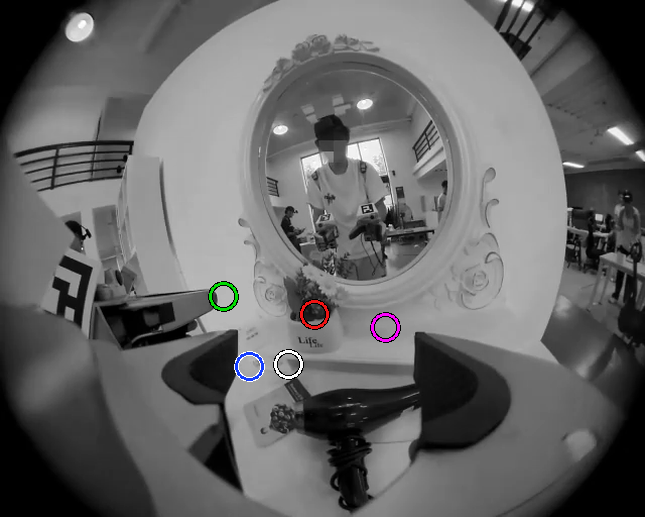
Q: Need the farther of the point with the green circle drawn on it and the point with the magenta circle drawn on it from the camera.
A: point with the green circle drawn on it
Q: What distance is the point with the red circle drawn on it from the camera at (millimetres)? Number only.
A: 299
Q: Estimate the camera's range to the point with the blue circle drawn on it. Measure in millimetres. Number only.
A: 376
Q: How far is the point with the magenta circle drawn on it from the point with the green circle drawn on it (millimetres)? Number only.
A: 535
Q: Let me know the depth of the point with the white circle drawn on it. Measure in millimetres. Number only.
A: 338
